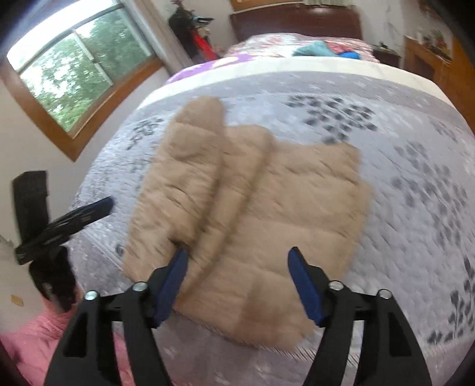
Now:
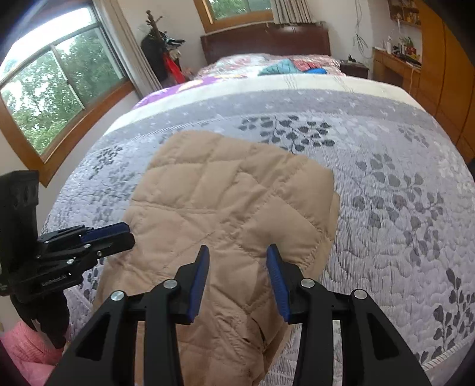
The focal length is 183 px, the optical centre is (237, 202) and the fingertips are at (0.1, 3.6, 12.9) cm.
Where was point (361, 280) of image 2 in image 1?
[397, 250]
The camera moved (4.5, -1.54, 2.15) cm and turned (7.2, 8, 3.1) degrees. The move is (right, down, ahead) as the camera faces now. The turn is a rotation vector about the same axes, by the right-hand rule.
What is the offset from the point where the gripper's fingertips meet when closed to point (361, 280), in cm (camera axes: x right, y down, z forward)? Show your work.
Same point in image 1: (397, 250)
Lens distortion: too large to triangulate
Estimated depth ≈ 15.9 cm
Right of the camera ≈ 14.1 cm
Down from the camera ≈ 8.9 cm
Offset = (right, down, depth) - fingertips = (14.1, 8.9, 15.9) - (0.1, 3.6, 12.9) = (14.0, 5.3, 3.0) cm
Between the fingers? no
